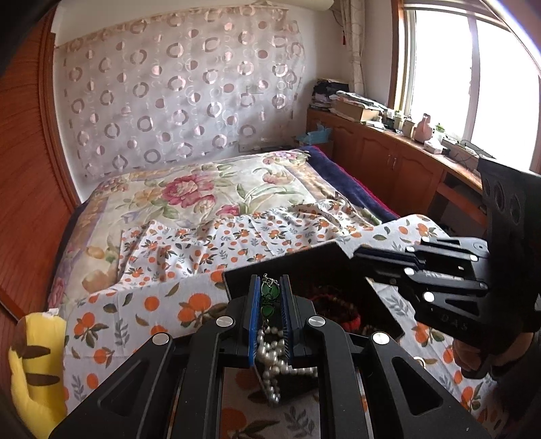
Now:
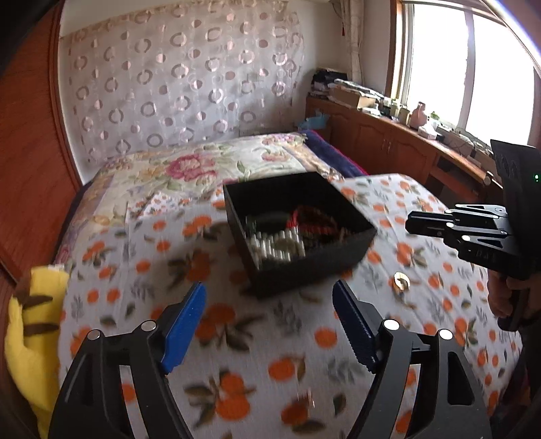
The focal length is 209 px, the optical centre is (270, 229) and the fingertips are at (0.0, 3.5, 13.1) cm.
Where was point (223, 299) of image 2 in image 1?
[232, 404]
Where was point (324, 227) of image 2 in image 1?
[344, 321]
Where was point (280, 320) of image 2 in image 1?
[292, 424]
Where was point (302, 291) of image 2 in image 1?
[316, 394]
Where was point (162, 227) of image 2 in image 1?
[154, 306]
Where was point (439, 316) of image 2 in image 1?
[448, 392]
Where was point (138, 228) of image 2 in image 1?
[128, 302]
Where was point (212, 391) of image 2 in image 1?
out of view
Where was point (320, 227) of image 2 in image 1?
[338, 319]
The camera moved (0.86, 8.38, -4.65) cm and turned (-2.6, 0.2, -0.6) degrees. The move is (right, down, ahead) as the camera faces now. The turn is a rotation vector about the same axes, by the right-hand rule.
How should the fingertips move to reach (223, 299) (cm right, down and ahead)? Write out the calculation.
Same point in image 1: (232, 404)
Lens distortion: too large to triangulate
Depth ≈ 19.1 cm
Right of the camera ≈ -4.5 cm
Down from the camera ≈ 6.7 cm
From the fingertips = (right, down, depth) − fingertips = (-4.5, 6.7, 19.1) − (0.0, 3.5, 13.1) = (-4.5, 3.2, 6.0) cm
Between the fingers? no
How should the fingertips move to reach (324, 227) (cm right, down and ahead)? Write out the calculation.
Same point in image 1: (344, 321)
Lens distortion: too large to triangulate
Depth ≈ 23.9 cm
Right of the camera = (x − centre x) × depth / focal length = (324 − 270) × 23.9 / 209 = 6.2 cm
Down from the camera = (y − centre y) × depth / focal length = (227 − 229) × 23.9 / 209 = -0.2 cm
From the fingertips = (right, down, depth) − fingertips = (6.2, -0.2, 23.9) − (0.0, 3.5, 13.1) = (6.2, -3.7, 10.8) cm
Between the fingers? no
